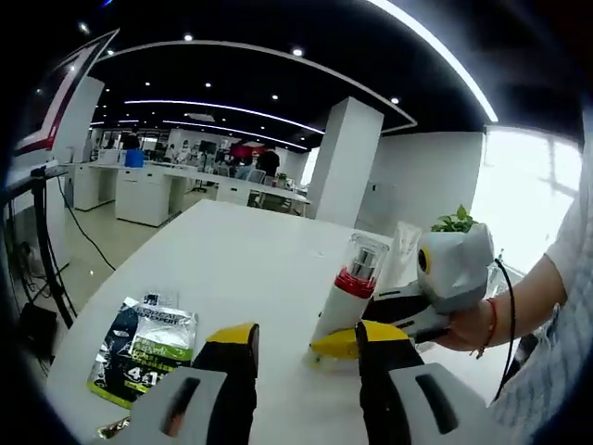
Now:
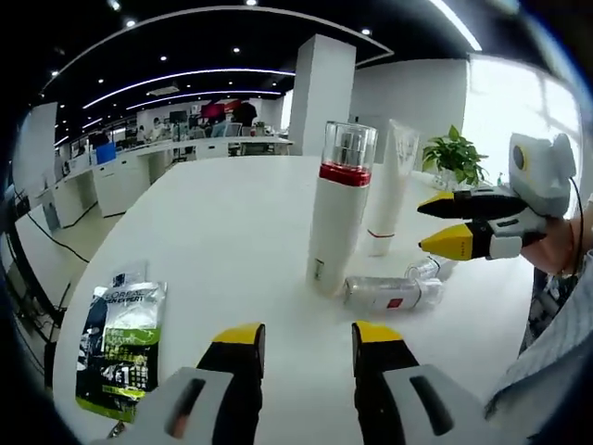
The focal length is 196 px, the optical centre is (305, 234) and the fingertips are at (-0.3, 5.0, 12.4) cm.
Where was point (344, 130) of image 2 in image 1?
[362, 247]
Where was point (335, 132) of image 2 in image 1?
[355, 246]
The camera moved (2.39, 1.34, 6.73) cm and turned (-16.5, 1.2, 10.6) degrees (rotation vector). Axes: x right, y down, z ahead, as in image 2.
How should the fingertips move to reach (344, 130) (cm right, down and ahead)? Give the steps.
Match in image 1: (362, 247)
Lens distortion: too large to triangulate
Depth ≈ 13.7 cm
Right of the camera ≈ 3.1 cm
Down from the camera ≈ -8.2 cm
From the fingertips = (right, down, depth) - fingertips = (3.1, -8.2, 13.7) - (-0.3, 5.0, 12.4) = (3.4, -13.2, 1.3) cm
Between the fingers? no
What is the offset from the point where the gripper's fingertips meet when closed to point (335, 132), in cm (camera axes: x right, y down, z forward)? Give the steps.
Match in image 1: (355, 246)
Lens distortion: too large to triangulate
Depth ≈ 14.0 cm
Right of the camera ≈ 2.5 cm
Down from the camera ≈ -8.1 cm
From the fingertips = (right, down, depth) - fingertips = (2.5, -8.1, 14.0) - (-0.3, 5.0, 12.4) = (2.8, -13.1, 1.6) cm
Between the fingers? no
